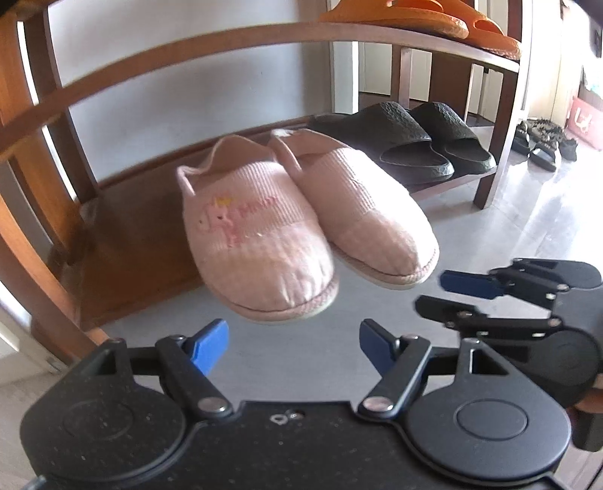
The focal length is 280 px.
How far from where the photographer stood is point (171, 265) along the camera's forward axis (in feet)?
0.810

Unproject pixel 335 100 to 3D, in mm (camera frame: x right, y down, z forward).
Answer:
(83, -360, 569)

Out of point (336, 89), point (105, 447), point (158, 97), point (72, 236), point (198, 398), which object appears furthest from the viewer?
point (336, 89)

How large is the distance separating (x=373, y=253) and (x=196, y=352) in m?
0.150

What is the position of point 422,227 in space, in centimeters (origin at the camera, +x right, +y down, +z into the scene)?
(10.1, -2.5, 21.3)

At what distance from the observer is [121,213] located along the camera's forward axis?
1.053ft

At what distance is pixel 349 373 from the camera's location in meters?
0.280

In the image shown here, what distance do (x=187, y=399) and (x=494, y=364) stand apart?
96 millimetres

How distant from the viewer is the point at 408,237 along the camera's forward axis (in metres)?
0.202

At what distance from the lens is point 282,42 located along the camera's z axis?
142 millimetres

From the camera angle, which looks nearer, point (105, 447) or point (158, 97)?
point (105, 447)

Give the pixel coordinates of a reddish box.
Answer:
(586, 117)

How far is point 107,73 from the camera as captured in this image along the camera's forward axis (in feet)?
0.344

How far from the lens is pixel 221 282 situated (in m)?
0.198

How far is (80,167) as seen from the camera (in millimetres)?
327

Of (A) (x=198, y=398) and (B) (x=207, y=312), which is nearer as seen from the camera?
(A) (x=198, y=398)

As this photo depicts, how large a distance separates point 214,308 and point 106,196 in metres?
0.261

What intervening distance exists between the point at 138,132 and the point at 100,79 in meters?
0.404
